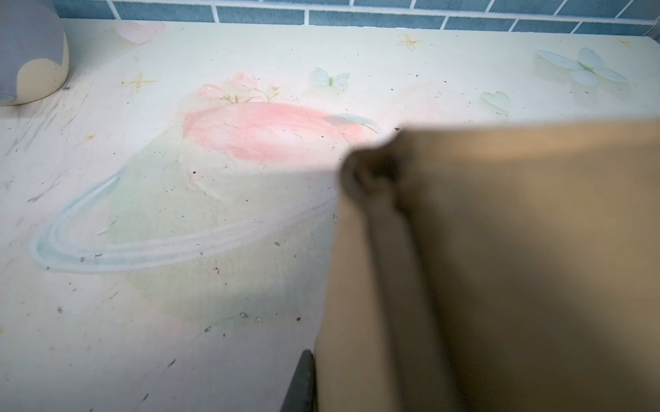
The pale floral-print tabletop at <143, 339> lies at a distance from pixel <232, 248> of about 2.7 in.
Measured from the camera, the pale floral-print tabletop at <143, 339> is 5.4 in away.
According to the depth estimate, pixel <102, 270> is 6.0 in from the camera.
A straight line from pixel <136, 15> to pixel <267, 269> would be 15.5 in long.
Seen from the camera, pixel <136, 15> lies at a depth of 12.3 in.
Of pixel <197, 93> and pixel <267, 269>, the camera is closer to pixel <267, 269>.
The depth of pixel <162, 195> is 7.1 in.
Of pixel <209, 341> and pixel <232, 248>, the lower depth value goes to pixel <209, 341>.
